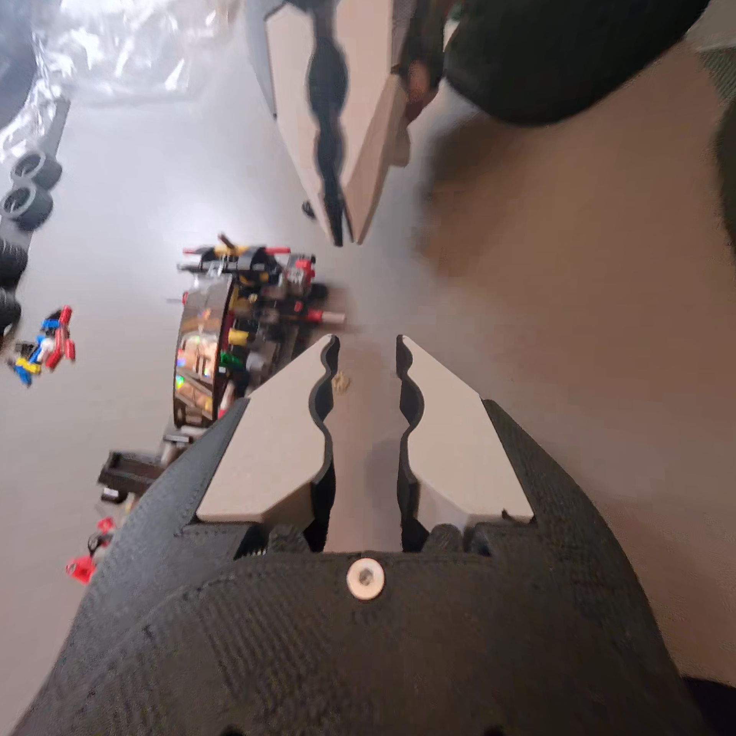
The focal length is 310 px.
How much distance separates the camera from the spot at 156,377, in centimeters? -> It's about 22.5 centimeters away.
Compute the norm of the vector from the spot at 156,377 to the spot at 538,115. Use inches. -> 13.0 inches
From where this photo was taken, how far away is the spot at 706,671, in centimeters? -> Around 13.1 centimeters.
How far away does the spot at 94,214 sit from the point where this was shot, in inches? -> Close to 11.3 inches.
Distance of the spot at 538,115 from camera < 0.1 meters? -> No
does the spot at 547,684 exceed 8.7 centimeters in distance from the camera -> No
